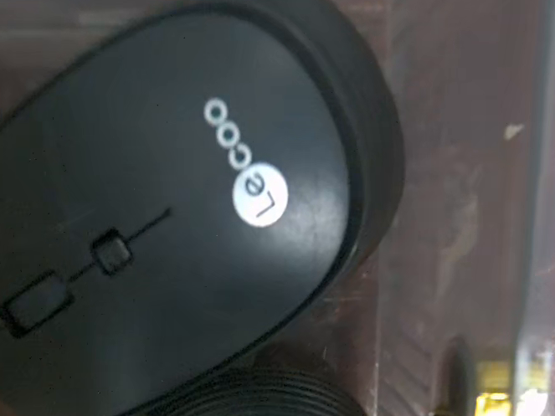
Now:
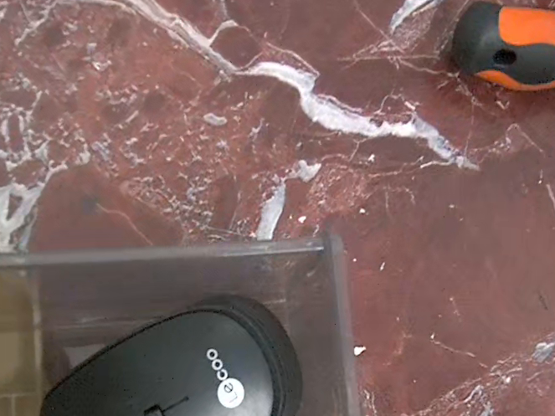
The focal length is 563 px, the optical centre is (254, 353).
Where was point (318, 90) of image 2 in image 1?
out of view
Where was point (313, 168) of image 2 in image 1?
out of view
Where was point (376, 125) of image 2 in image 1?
out of view
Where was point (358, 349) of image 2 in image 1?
[513, 128]
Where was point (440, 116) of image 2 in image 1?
out of view
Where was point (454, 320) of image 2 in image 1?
out of view
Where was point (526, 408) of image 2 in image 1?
out of view
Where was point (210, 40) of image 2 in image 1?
out of view
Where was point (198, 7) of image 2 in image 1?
out of view
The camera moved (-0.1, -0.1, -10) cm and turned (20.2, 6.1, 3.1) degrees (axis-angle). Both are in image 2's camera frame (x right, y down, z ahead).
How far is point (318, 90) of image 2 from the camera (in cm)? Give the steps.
In image 1: out of view, so can't triangulate
Depth ~ 26.0 cm
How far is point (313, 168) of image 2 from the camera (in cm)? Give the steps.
In image 1: out of view, so can't triangulate
Depth ~ 25.6 cm
